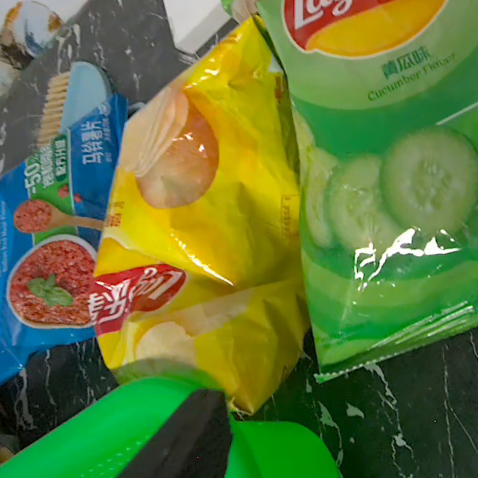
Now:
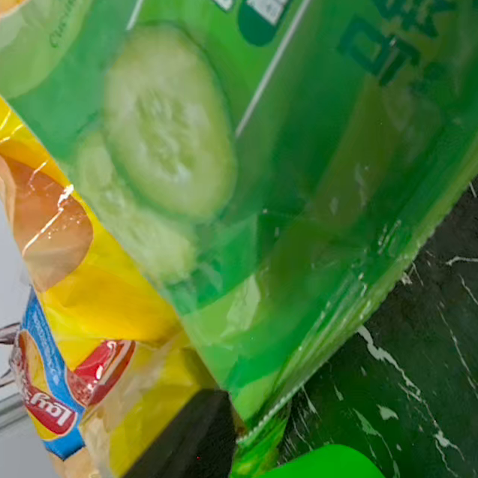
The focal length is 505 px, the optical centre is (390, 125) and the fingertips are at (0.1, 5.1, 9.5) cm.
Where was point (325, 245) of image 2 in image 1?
[472, 280]
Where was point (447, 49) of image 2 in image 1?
out of view
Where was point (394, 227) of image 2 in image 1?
out of view
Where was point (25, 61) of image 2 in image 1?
[336, 92]
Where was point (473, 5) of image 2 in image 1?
out of view
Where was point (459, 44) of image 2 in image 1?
out of view
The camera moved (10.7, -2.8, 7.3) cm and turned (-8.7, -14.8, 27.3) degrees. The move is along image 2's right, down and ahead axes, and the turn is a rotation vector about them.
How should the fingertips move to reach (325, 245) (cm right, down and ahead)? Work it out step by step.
In image 1: (472, 280)
Lens distortion: small
With the camera's turn undone = (472, 280) rotated by (8.7, 14.8, -27.3) degrees = (656, 123)
Parallax in x = 656 - 325 = 331 px
Pixels from centre = 656 - 390 = 266 px
Depth = (focal length * move right - pixels from centre * move ahead) / parallax = (505 * 10.7 - 266 * 7.3) / 331 = (5403.5 - 1941.8) / 331 = 3461.7 / 331 = 10.5 cm
Right of the camera ≈ -1.4 cm
Down from the camera ≈ 2.3 cm
Offset = (right, down, depth) - fingertips = (-1.4, 2.3, 10.5) - (0.1, 5.1, 9.5) = (-1.5, -2.8, 1.0) cm
If I closed now, would that point be between the fingertips? no
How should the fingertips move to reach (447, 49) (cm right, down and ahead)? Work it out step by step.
In image 1: out of view, so can't triangulate
Depth by eye ≈ 8.3 cm
Right of the camera = (x - centre x) * depth / focal length = (447 - 390) * 8.3 / 505 = 0.9 cm
Down from the camera = (y - centre y) * depth / focal length = (49 - 125) * 8.3 / 505 = -1.2 cm
Offset = (right, down, depth) - fingertips = (0.9, -1.2, 8.3) - (0.1, 5.1, 9.5) = (0.8, -6.3, -1.2) cm
If I closed now, would that point be between the fingertips? no
